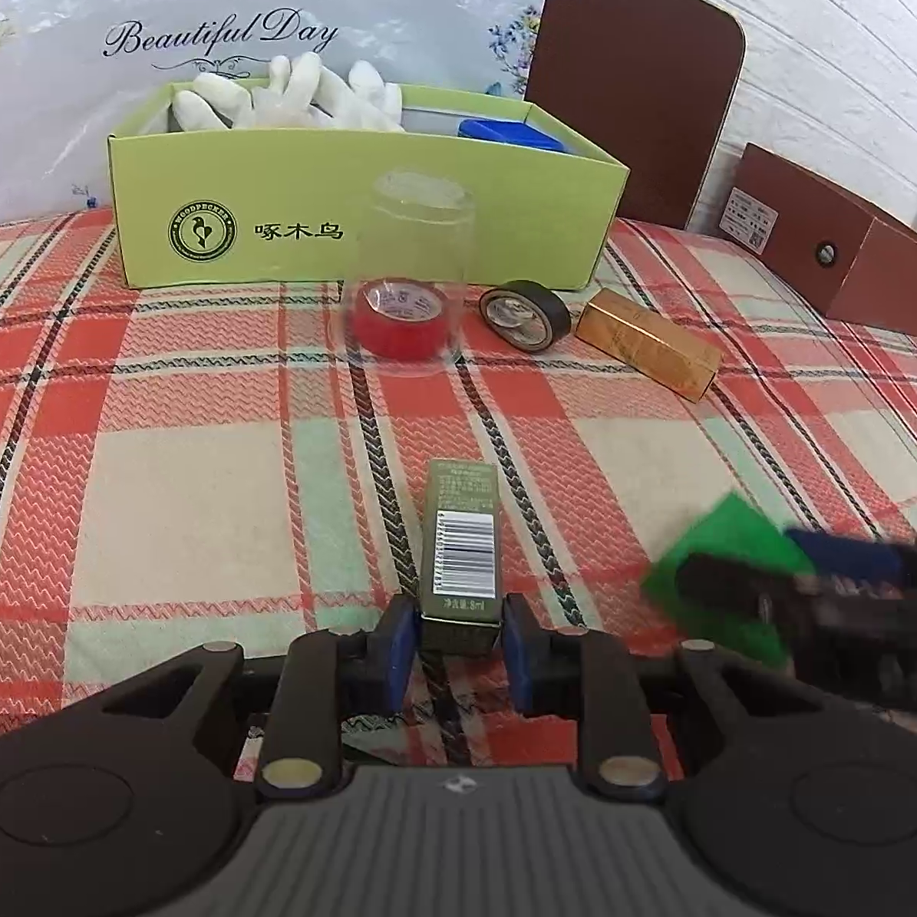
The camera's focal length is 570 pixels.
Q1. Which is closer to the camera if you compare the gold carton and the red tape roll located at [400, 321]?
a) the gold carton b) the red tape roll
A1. b

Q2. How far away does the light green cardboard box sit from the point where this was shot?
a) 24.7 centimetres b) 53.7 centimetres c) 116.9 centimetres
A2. a

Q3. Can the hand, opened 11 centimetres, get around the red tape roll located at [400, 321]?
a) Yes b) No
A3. a

